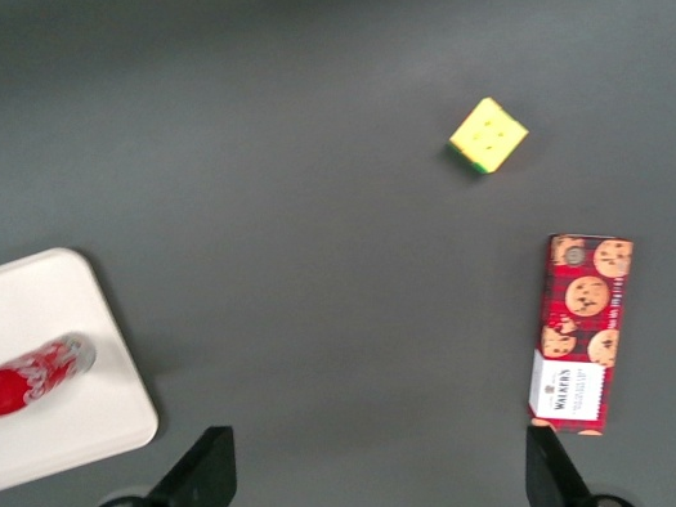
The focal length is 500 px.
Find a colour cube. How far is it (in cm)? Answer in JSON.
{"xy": [488, 137], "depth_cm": 51.6}
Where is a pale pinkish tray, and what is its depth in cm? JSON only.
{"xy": [61, 434], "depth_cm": 63.3}
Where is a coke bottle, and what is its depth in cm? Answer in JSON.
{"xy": [34, 376], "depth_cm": 51.5}
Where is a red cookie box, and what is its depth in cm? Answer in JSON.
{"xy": [583, 333], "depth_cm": 57.5}
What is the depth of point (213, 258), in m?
0.59
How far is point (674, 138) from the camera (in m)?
0.57
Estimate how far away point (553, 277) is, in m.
0.56
